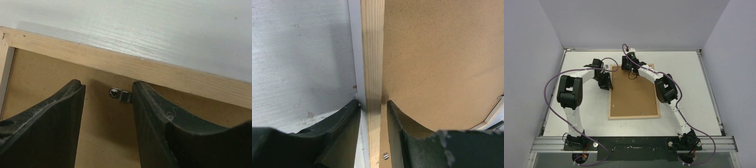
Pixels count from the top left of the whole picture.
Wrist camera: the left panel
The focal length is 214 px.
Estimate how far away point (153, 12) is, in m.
0.157
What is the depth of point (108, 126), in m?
0.157
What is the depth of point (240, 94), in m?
0.125
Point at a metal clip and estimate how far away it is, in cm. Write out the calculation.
Position in the image: (120, 94)
Edges: (109, 92), (130, 98)
Apparent size = sqrt((130 - 109)**2 + (98 - 92)**2) = 22 px
Physical size ~ 1.6 cm
Distance = focal length * physical size / apparent size = 214 * 1.6 / 22 = 15.6 cm
